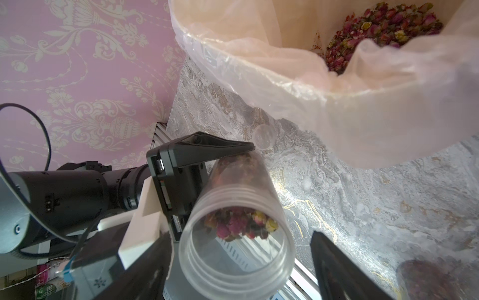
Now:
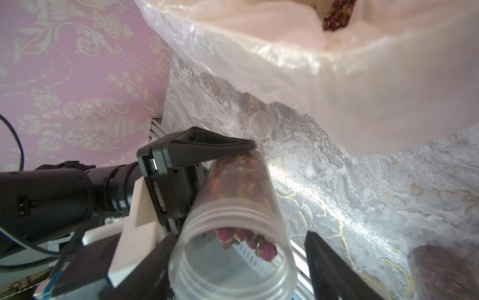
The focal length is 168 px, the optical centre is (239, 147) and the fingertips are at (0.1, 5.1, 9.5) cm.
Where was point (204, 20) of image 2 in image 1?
[238, 54]
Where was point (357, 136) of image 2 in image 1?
[351, 153]
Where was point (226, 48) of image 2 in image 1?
[253, 77]
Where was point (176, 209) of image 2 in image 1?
[181, 206]
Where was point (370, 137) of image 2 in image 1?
[361, 154]
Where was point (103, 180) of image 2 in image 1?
[117, 181]
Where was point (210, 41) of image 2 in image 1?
[241, 70]
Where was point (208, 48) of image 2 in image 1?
[237, 74]
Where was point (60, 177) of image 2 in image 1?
[81, 178]
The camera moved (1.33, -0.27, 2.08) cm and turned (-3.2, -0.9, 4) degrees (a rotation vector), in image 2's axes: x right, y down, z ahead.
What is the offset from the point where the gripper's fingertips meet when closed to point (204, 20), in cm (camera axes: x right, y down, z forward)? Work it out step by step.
In image 1: (238, 54)
Lens distortion: small
Corrected for the turn = (238, 54) rotated by (3.2, 0.9, -4) degrees = (234, 42)
Disparity in x = 234 − 204 = 30 px
Pixels from centre = 234 − 239 = -5 px
Depth = (focal length × move right − pixels from centre × move ahead) ÷ disparity = (168 × 1.33 − (-5) × 2.08) ÷ 30 = (223.44 − (-10.4)) ÷ 30 = 233.84 ÷ 30 = 7.8 cm
Right of the camera ≈ -1.7 cm
Down from the camera ≈ -5.5 cm
From the fingertips = (right, down, depth) − fingertips = (-1.7, -5.5, 7.8) − (0.1, 5.1, 9.5) = (-1.8, -10.6, -1.7) cm
Between the fingers? no
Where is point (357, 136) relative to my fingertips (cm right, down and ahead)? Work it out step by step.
In image 1: (351, 153)
Lens distortion: small
Corrected for the turn = (351, 153) rotated by (3.2, 0.9, -4) degrees = (355, 136)
Disparity in x = 355 − 357 = -2 px, too small to triangulate
Estimated depth ≈ 7.7 cm
Right of the camera = (x − centre x) × depth ÷ focal length = (357 − 239) × 7.7 ÷ 168 = 5.4 cm
Down from the camera = (y − centre y) × depth ÷ focal length = (136 − 147) × 7.7 ÷ 168 = -0.5 cm
From the fingertips = (right, down, depth) − fingertips = (5.4, -0.5, 7.7) − (0.1, 5.1, 9.5) = (5.3, -5.6, -1.8) cm
Between the fingers? no
